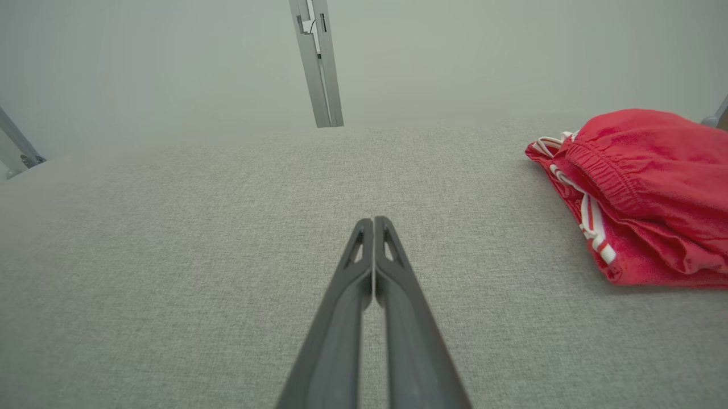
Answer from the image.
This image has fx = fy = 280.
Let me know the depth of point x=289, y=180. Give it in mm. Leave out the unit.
319
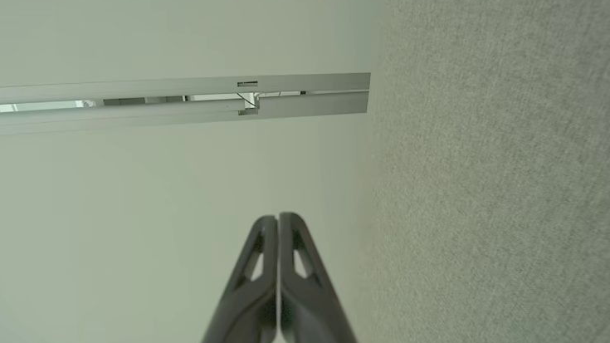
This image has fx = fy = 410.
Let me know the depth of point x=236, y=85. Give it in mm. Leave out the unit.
713
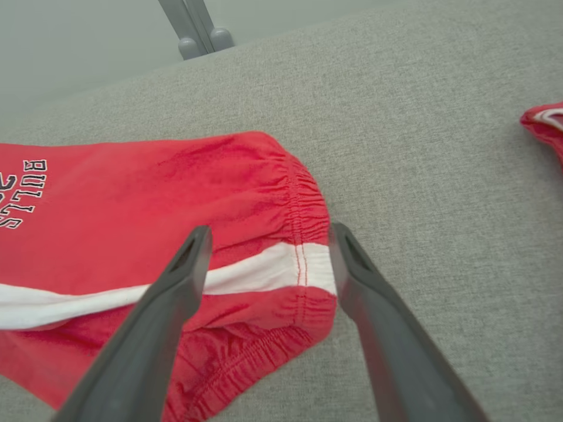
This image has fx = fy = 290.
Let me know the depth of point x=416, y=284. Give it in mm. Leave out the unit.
158
